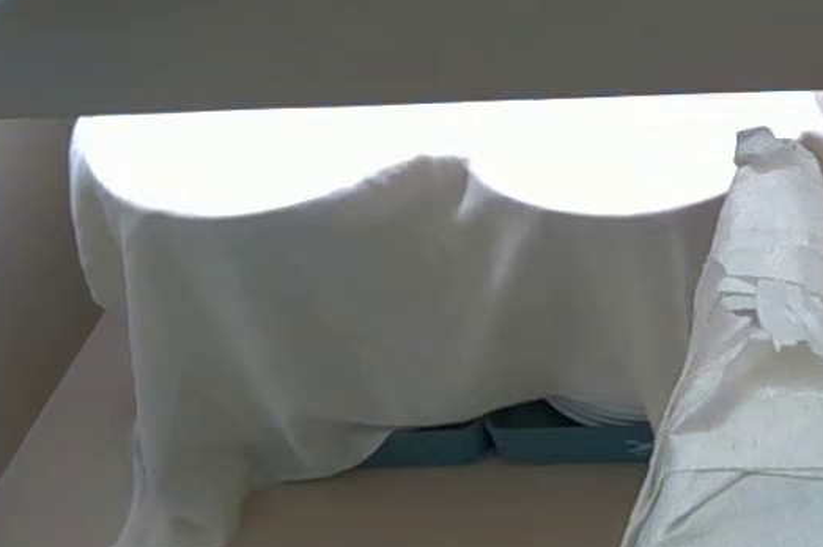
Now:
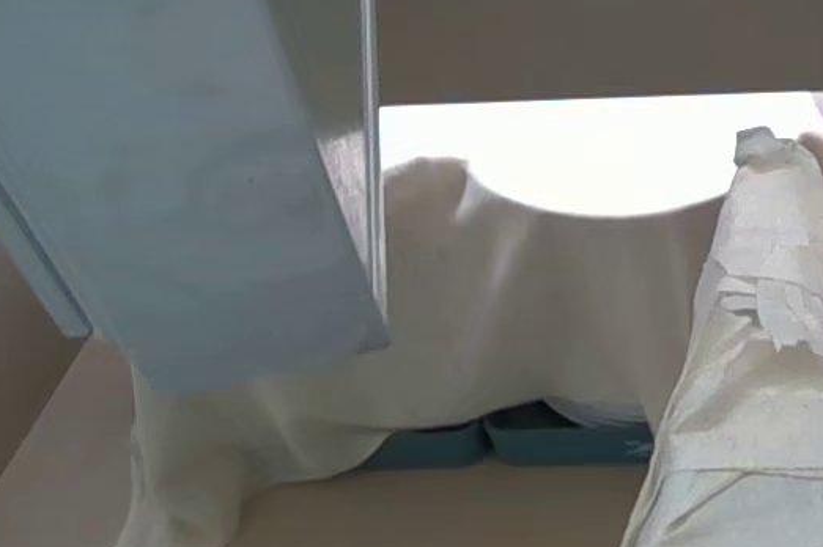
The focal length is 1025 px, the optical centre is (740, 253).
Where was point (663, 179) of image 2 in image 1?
[662, 176]
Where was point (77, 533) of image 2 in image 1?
[78, 531]
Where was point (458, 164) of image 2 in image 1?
[459, 162]
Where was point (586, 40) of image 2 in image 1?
[587, 39]
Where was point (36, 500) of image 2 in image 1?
[38, 498]
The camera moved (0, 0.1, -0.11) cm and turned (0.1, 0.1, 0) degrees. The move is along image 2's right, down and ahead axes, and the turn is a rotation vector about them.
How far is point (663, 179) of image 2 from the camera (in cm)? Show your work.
Match in image 1: (662, 176)
Lens distortion: small
With the camera's turn undone = (662, 176) rotated by (-0.1, -0.1, 0) degrees = (660, 178)
Parallax in x = 660 - 663 = -3 px, too small to triangulate
Estimated depth ≈ 63.3 cm
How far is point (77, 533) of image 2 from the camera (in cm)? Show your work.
Match in image 1: (78, 531)
Lens distortion: small
With the camera's turn undone = (78, 531) rotated by (-0.1, -0.1, 0) degrees = (75, 533)
Parallax in x = 75 - 77 = -2 px, too small to triangulate
Estimated depth ≈ 74.9 cm
